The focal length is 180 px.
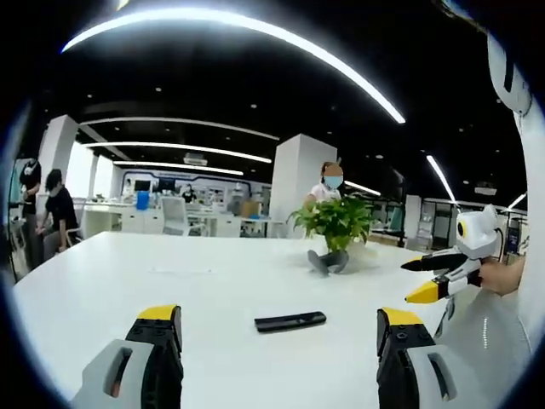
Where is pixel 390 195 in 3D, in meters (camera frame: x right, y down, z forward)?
(1.174, -0.279, 1.705)

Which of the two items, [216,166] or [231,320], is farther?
[216,166]

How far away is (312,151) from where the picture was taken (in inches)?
133.61

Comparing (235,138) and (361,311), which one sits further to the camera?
(235,138)

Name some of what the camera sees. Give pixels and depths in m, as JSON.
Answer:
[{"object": "white table", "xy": [170, 281], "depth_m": 0.419}, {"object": "slim black remote control", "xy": [289, 321], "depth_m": 0.320}, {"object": "leafy potted plant", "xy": [336, 223], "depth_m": 0.711}]

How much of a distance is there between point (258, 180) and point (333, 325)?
5287mm

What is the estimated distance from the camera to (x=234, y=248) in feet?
2.988

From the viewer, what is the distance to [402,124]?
202.5 cm

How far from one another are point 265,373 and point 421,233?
674.8 cm

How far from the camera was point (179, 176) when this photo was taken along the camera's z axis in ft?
14.853

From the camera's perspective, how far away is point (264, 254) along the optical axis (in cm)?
87.1

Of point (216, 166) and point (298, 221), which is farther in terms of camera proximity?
point (216, 166)

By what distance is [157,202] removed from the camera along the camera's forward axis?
2819mm

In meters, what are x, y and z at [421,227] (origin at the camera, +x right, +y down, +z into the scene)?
(4.824, 0.205, 4.893)

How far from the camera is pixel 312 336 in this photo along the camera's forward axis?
291mm

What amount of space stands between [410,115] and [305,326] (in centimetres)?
279.4

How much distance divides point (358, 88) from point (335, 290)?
2.234 meters

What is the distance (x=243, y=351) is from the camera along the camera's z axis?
233 mm
